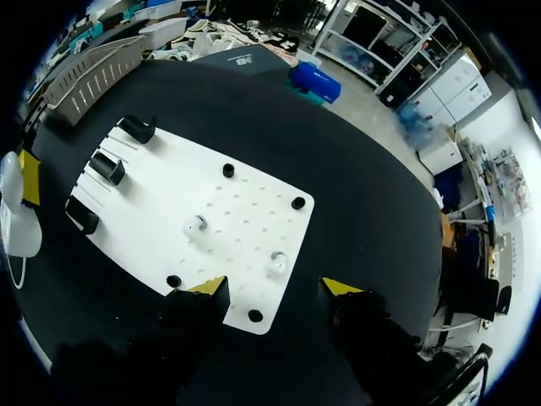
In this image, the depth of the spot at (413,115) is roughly 1.701 metres.
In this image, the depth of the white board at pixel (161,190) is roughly 0.156 metres.
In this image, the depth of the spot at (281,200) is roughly 0.188 metres.
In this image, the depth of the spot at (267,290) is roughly 0.158 metres.
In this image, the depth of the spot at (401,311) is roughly 0.202 metres.
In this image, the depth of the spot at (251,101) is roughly 0.232 metres.
